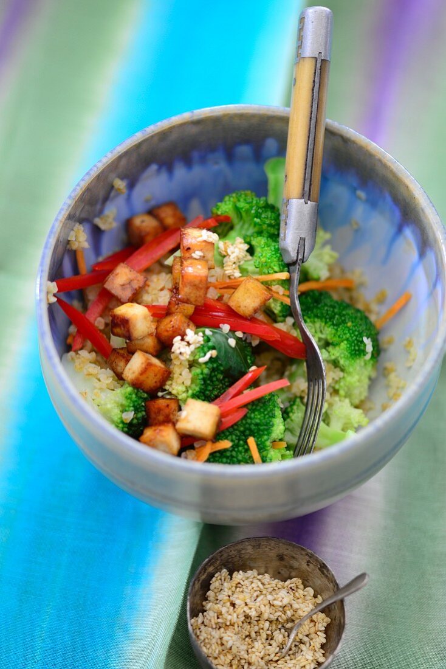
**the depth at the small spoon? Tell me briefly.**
41.2 centimeters from the camera.

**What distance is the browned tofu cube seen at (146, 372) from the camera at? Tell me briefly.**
It's roughly 42.0 centimeters from the lens.

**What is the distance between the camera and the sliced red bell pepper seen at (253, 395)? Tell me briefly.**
42.5 centimeters from the camera.

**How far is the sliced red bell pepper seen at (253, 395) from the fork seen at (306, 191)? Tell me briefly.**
I get 8.7 centimeters.

